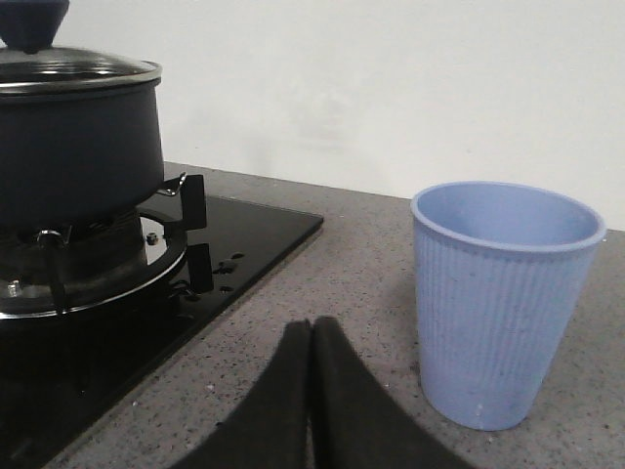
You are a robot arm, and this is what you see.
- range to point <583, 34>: 42 cm
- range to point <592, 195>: 46 cm
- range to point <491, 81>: 46 cm
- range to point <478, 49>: 46 cm
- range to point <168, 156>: 65 cm
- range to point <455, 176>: 51 cm
